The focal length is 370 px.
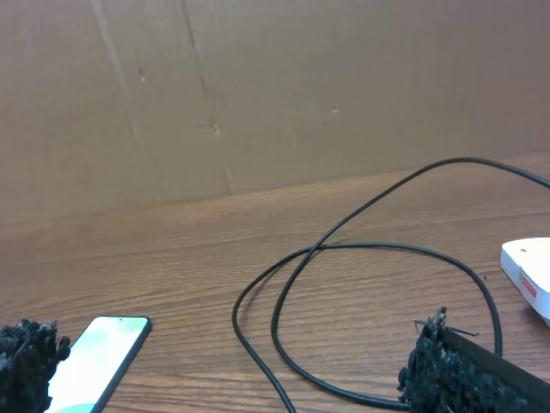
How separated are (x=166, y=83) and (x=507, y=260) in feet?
1.68

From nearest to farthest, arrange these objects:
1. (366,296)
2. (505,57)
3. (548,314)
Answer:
1. (548,314)
2. (366,296)
3. (505,57)

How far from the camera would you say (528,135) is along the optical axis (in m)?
0.57

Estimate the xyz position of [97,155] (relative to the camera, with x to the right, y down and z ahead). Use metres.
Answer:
(-0.324, -0.093, 0.650)

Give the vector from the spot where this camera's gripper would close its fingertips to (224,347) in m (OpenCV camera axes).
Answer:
(-0.038, 0.096, 0.249)

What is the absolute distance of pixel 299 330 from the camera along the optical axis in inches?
13.62

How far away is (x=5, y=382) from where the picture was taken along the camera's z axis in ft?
0.23

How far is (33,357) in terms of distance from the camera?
0.08 m

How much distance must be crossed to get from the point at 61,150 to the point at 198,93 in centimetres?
29.3

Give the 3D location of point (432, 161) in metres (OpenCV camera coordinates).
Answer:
(0.243, -0.071, 0.604)

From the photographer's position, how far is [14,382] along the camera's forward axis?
0.07m

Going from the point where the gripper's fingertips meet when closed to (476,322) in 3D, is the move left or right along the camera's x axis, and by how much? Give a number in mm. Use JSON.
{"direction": "right", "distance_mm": 174}

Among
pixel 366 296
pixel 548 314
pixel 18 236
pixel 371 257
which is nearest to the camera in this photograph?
pixel 548 314

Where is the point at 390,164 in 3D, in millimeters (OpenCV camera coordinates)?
(181, -66, 611)

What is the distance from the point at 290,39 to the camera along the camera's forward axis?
21.35 inches

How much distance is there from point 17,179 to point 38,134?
0.12 m

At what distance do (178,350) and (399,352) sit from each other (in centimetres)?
19.6

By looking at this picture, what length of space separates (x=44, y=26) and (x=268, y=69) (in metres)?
0.37

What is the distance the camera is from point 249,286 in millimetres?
414

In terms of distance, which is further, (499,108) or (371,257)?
(499,108)

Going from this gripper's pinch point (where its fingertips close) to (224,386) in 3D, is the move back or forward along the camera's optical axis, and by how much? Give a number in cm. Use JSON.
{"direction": "forward", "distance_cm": 21.0}

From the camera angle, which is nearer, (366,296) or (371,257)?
(366,296)

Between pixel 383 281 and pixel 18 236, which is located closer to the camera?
pixel 383 281

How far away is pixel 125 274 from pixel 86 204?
0.953 feet

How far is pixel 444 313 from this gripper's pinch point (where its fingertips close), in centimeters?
27.8

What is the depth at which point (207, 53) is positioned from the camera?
0.56 m

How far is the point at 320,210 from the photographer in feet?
1.78
